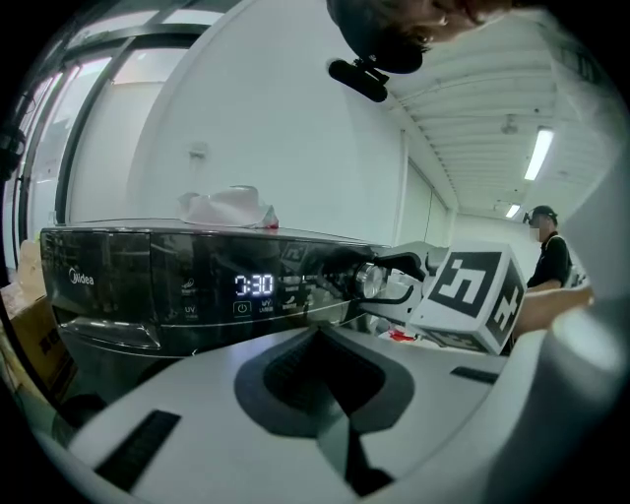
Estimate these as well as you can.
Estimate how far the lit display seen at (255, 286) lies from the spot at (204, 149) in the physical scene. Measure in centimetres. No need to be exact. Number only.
111
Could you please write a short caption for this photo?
A gripper's fisheye view of a black Midea appliance in a bright white room, with a patterned cube nearby.
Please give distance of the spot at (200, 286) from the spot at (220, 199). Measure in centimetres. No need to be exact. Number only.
19
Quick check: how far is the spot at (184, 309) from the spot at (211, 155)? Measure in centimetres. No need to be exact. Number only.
109
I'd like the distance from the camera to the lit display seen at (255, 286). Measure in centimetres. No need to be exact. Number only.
15
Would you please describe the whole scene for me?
A wide fisheye view shows a black appliance with a glowing front panel and something white and crumpled on top of it. A white cube with black marker patterns is to the right, and the gripper fills the lower part of the view. Behind them is a white-walled room with ceiling lights, tall windows on the left and a person in dark clothes and a cap on the right.
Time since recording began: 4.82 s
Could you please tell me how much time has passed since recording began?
4.82 seconds have passed since recording began.
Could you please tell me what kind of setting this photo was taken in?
It was taken indoors, in a bright room with white walls, ceiling lights and large windows on one side.
